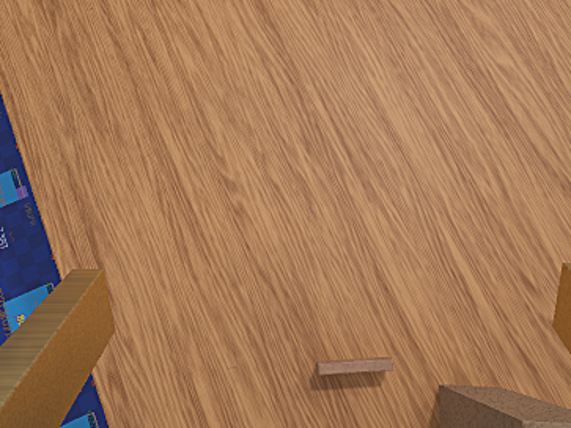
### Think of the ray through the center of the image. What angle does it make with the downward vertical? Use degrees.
12

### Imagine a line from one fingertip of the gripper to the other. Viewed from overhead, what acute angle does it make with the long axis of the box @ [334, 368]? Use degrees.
3

